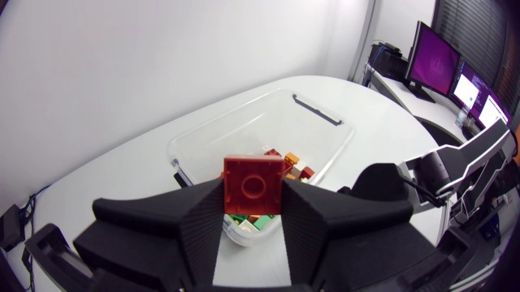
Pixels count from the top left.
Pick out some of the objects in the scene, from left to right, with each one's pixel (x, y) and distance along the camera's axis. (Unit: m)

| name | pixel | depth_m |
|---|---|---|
| green toy block | [259, 224] | 0.304 |
| clear plastic bin | [284, 121] | 0.425 |

